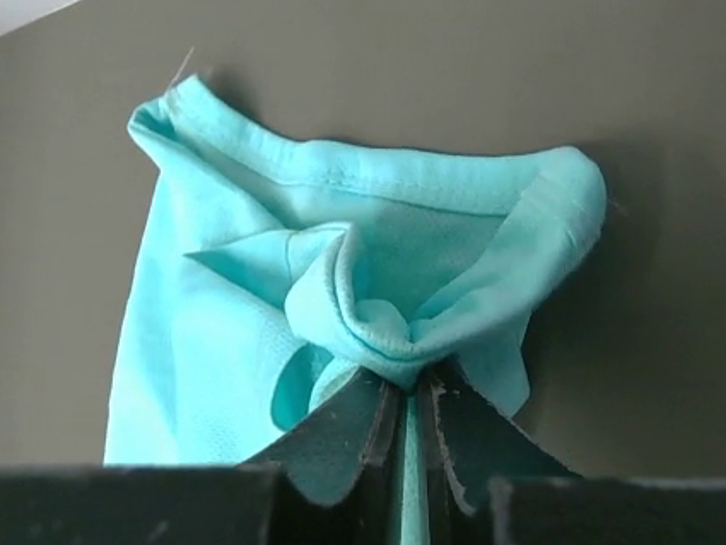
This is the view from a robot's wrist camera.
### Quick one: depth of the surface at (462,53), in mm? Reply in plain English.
The surface at (462,53) sits 161 millimetres from the camera.

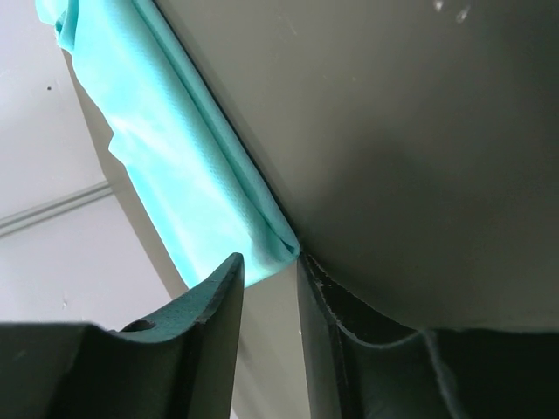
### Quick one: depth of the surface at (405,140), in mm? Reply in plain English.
The surface at (405,140) sits 84 millimetres from the camera.

